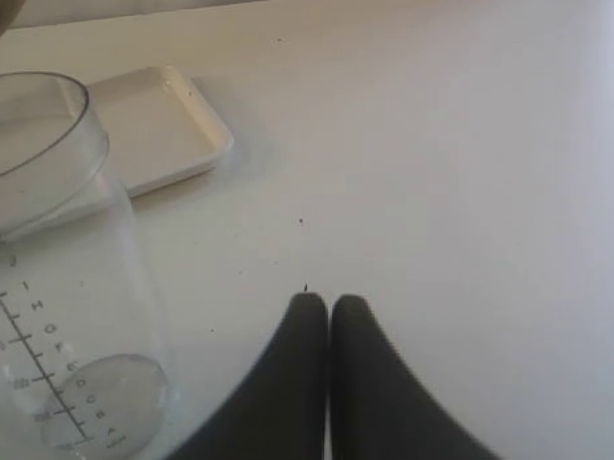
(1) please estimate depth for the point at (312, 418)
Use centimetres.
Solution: 8.0 centimetres
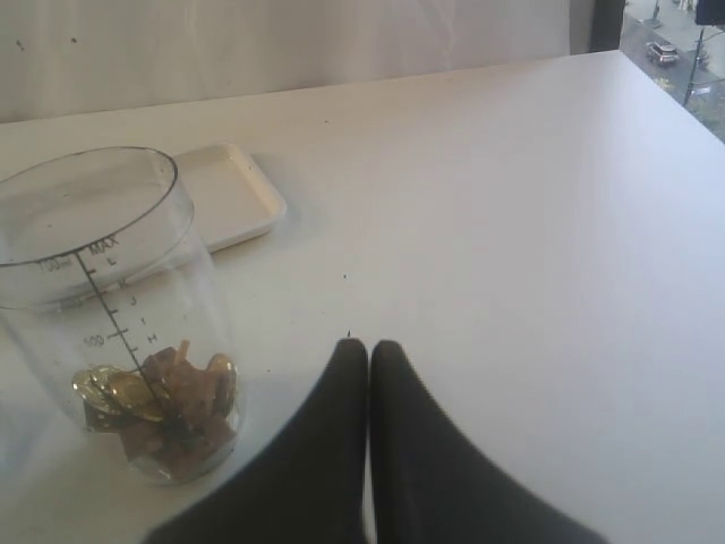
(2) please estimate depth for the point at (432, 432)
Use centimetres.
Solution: 8.1 centimetres
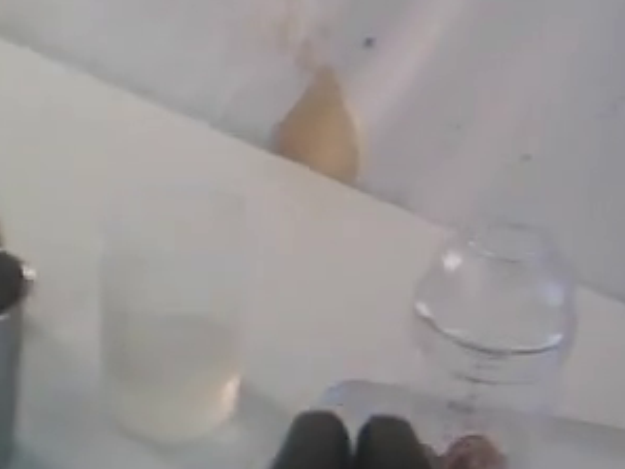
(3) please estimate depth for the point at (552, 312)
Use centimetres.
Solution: 53.3 centimetres
